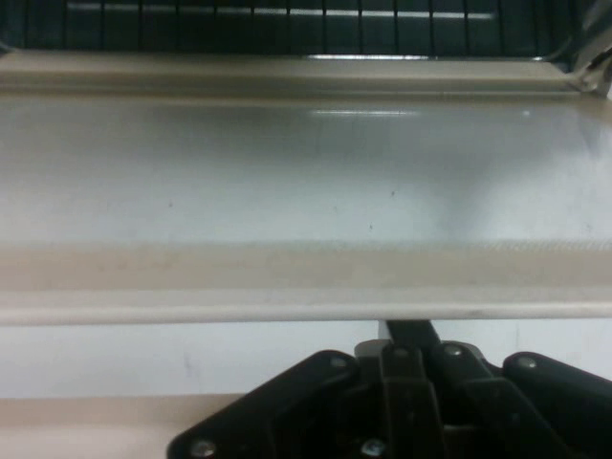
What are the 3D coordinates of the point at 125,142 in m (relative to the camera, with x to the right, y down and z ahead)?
(-0.124, -0.059, 0.397)

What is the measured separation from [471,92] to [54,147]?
289mm

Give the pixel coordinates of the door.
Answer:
(306, 181)

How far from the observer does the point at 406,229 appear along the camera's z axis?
400mm

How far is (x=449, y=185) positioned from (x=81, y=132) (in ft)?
0.84

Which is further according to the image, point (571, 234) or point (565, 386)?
point (571, 234)

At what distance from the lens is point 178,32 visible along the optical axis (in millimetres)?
383

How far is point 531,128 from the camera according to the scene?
418 millimetres

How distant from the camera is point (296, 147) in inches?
15.92

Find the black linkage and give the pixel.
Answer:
(402, 405)

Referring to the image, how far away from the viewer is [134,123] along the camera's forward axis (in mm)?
399

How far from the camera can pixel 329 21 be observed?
38.7cm

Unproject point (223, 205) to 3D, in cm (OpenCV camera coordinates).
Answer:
(-5.7, -1.6, 39.5)

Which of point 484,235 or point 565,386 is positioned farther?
point 484,235

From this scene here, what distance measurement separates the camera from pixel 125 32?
1.249ft

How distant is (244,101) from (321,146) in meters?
0.06

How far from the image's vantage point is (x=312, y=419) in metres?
0.12

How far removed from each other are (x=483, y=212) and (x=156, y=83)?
9.50 inches
